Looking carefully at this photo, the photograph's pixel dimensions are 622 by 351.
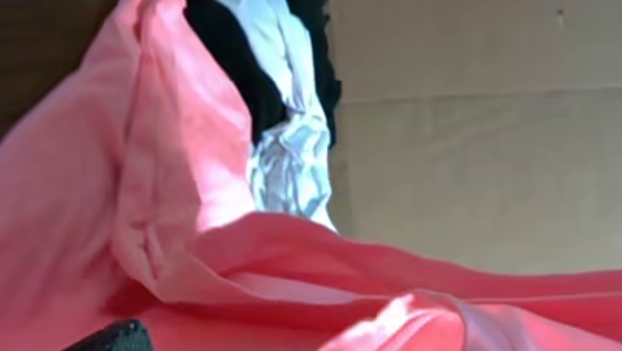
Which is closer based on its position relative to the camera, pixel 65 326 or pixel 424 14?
pixel 65 326

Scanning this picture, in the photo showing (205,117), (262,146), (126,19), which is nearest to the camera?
(126,19)

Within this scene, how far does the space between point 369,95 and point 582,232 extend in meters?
0.435

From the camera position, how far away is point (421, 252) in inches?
36.35

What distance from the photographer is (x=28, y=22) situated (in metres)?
0.321

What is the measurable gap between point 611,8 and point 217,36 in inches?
23.05

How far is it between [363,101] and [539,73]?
0.295 m

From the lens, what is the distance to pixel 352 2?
824 millimetres

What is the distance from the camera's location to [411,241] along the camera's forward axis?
3.030ft

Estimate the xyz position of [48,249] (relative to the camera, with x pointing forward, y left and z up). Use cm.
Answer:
(33.4, 15.8, -4.5)

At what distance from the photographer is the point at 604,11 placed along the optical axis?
2.266 ft

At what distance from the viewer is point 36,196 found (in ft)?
1.069

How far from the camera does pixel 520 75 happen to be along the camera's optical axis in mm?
766

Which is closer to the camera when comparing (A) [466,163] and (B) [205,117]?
(B) [205,117]

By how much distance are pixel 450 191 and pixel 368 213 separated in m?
0.159

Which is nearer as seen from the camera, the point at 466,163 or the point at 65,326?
the point at 65,326

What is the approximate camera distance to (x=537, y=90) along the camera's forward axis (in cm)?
76.5

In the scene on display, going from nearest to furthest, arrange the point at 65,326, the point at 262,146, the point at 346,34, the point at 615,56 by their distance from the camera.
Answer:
the point at 65,326, the point at 262,146, the point at 615,56, the point at 346,34

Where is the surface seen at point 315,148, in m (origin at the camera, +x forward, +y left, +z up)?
(0.580, -0.007, 0.031)

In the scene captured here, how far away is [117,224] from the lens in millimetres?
382

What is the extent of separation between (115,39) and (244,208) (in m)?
0.168

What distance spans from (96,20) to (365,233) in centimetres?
66.9

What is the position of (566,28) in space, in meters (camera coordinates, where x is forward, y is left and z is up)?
(0.718, -0.391, 0.225)
